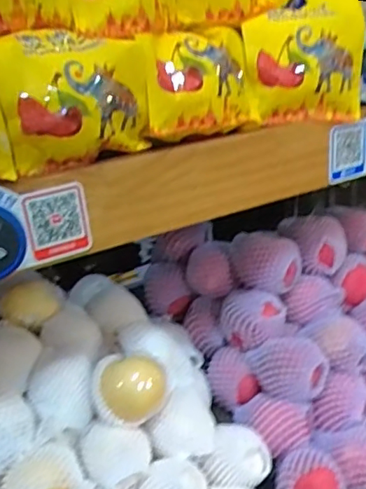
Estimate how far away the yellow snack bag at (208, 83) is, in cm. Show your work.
Opposite edges: (204, 28), (204, 136)
Real size ≈ 13.1 cm
Size in the image = 136 - 28 = 108 px
Focal length ≈ 560 px
Distance = focal length * real size / size in the image = 560 * 13.1 / 108 = 67.9 cm
